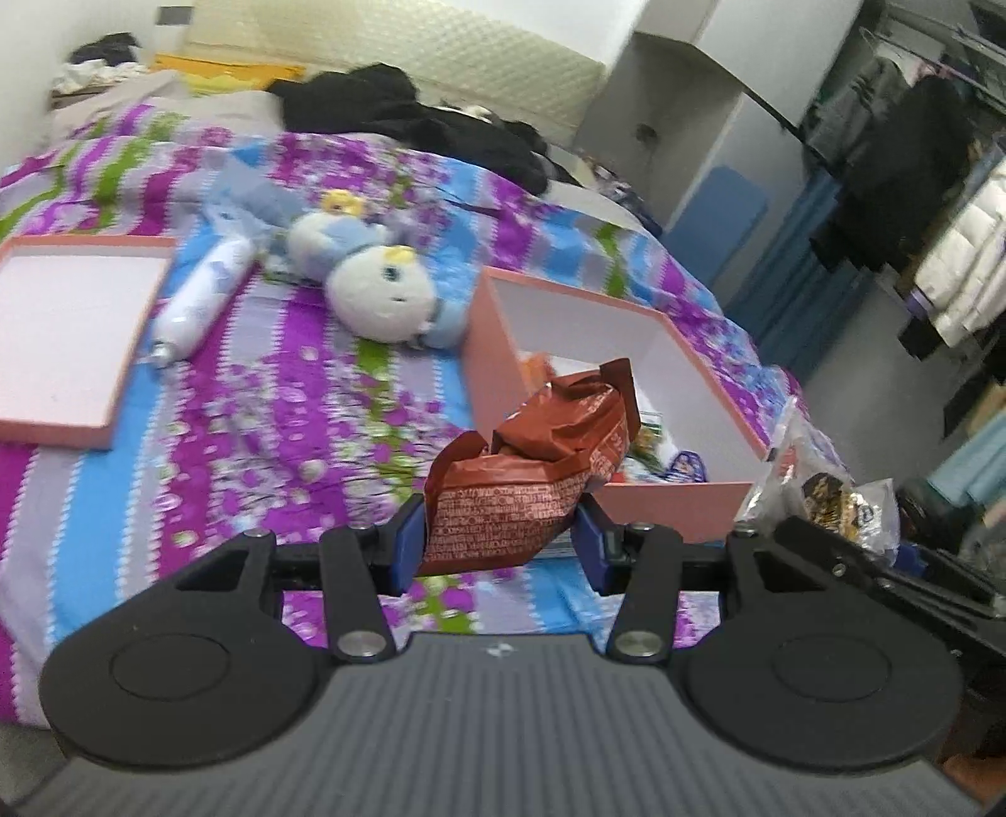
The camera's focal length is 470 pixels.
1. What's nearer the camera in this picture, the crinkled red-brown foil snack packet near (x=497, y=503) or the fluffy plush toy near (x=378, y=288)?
crinkled red-brown foil snack packet
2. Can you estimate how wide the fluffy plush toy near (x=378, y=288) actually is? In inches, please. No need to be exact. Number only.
5
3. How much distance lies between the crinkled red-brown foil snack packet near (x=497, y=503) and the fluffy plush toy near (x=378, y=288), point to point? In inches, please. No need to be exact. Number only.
17
